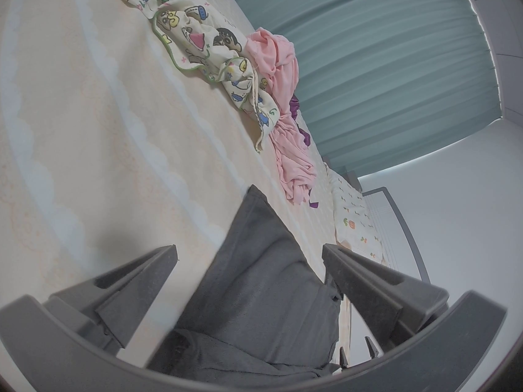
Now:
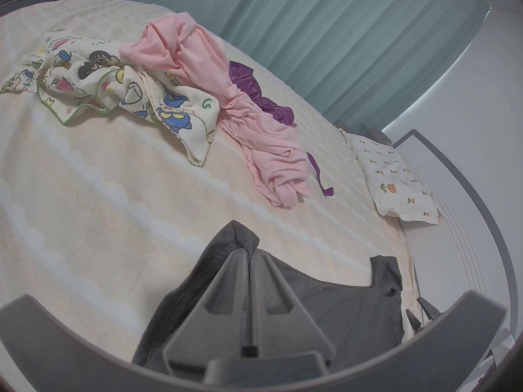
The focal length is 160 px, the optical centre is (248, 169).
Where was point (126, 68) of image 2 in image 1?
[248, 62]
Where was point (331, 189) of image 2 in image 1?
[316, 204]
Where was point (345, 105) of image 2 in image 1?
[336, 145]
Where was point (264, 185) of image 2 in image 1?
[285, 182]
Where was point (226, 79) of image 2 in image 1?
[289, 100]
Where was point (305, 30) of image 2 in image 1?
[333, 70]
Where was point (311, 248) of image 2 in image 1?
[300, 235]
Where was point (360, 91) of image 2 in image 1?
[353, 139]
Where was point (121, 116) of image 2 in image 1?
[218, 89]
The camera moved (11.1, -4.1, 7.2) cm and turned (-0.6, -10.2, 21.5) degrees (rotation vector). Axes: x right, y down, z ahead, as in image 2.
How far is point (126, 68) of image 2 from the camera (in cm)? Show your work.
Same point in image 1: (248, 62)
Lens distortion: too large to triangulate
Estimated depth ≈ 13.1 cm
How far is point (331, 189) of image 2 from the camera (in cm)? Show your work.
Same point in image 1: (316, 204)
Lens distortion: too large to triangulate
Estimated depth ≈ 31.5 cm
